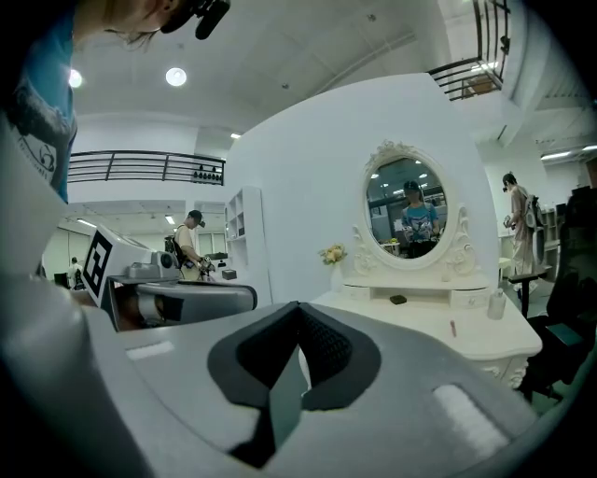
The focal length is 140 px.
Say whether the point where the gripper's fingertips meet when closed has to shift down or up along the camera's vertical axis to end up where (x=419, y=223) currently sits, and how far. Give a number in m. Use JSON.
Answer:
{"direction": "up", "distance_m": 0.114}

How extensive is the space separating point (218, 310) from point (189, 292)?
26mm

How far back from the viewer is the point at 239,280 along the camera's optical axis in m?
1.550

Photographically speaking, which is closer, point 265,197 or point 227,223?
point 265,197

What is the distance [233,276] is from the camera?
63.46 inches

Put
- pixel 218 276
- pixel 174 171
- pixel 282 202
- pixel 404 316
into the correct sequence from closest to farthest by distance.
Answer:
pixel 404 316, pixel 282 202, pixel 218 276, pixel 174 171

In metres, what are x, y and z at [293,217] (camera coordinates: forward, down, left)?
(1.331, -0.164, 0.042)

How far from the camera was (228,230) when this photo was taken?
7.058 ft

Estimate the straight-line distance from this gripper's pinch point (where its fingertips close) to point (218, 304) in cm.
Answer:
5.5

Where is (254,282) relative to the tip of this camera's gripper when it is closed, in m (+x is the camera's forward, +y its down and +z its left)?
(1.512, 0.520, 0.521)

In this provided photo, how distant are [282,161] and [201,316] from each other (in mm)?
1602

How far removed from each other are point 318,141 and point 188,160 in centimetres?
374.9

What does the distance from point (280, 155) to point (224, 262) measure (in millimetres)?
2180

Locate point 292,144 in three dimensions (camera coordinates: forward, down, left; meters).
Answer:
(1.298, -0.932, 0.055)

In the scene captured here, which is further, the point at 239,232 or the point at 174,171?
the point at 174,171

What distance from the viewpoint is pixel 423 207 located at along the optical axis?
581 mm

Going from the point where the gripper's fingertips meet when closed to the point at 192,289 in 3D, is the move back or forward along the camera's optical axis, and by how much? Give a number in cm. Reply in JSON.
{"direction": "back", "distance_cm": 1.9}

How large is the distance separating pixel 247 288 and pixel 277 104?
15.554 feet

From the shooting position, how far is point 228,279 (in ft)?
5.161

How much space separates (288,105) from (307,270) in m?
4.236

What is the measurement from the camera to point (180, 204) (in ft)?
9.187

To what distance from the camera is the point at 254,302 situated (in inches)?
4.18

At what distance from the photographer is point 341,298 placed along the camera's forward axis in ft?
2.515

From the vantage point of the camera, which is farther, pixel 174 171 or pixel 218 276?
pixel 174 171

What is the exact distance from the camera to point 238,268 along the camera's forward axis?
1.906 metres

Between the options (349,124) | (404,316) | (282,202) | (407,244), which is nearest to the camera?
(404,316)

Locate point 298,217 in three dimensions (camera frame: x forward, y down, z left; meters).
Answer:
(1.281, -0.166, -0.002)
